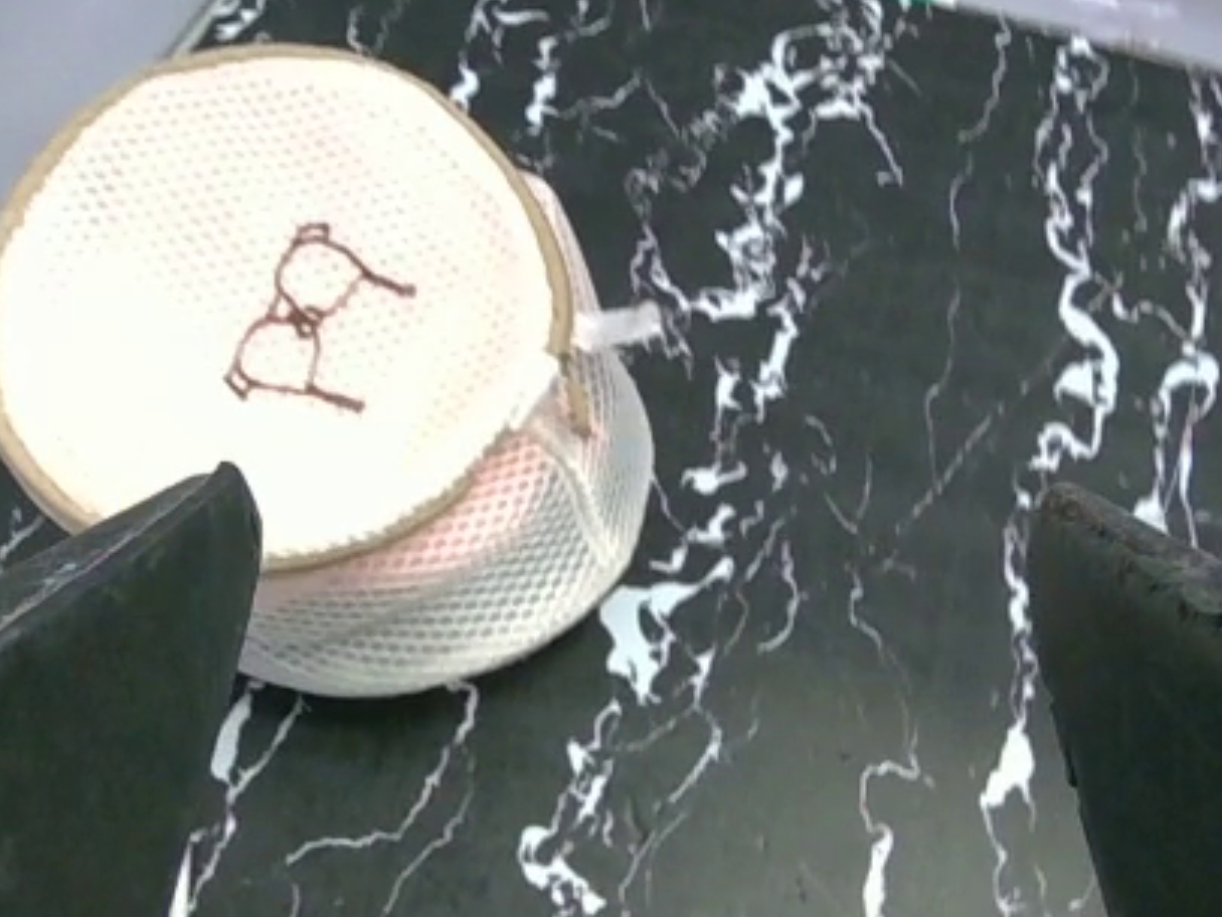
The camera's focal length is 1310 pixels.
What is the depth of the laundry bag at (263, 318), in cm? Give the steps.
Real span ≈ 20.6 cm
Opposite edges: (50, 147), (606, 592)
Apparent span = sqrt((606 - 50)^2 + (592 - 147)^2) = 712 px
Depth = focal length * real span / apparent span = 1310 * 20.6 / 712 = 37.9 cm
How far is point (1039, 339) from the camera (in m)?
0.506
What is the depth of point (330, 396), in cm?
35.6
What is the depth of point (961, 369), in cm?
49.5
